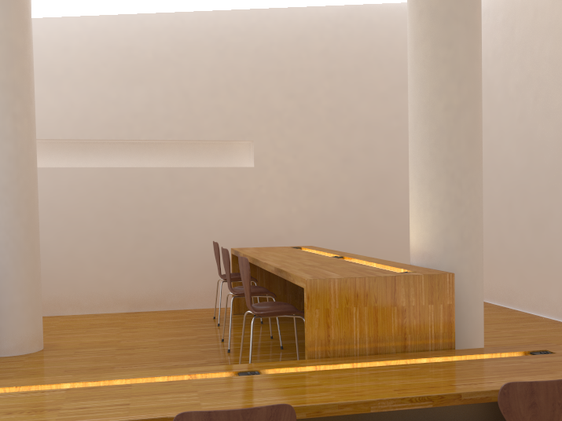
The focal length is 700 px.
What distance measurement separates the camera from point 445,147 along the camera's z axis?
153 inches

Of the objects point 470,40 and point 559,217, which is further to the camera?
point 559,217

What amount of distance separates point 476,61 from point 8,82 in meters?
3.01

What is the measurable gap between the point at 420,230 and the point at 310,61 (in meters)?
3.50

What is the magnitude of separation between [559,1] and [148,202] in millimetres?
4019

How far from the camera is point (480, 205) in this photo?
397 centimetres

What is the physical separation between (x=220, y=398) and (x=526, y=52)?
4695mm

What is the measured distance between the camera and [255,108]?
694 cm

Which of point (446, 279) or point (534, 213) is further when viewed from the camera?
point (534, 213)

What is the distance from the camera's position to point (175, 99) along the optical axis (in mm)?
6801

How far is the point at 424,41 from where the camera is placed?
155 inches

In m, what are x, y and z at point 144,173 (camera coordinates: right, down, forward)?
(-1.30, -0.35, 6.74)

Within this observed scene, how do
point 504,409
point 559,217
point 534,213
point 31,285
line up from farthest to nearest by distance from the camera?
point 534,213
point 559,217
point 31,285
point 504,409

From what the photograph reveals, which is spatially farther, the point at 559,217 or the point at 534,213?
the point at 534,213

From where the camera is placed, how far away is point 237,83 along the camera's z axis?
691 centimetres

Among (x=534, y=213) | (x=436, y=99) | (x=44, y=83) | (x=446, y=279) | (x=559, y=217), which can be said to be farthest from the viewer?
(x=44, y=83)

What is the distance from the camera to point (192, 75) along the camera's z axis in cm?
683

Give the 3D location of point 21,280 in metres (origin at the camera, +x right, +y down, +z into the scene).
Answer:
(-1.74, 0.48, 4.76)

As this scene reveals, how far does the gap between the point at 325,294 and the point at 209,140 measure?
153 inches

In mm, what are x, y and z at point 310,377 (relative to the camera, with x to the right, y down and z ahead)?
(122, 703, 2904)

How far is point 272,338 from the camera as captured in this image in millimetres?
5090

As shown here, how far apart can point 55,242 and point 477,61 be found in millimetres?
4313

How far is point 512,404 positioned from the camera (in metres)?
2.37
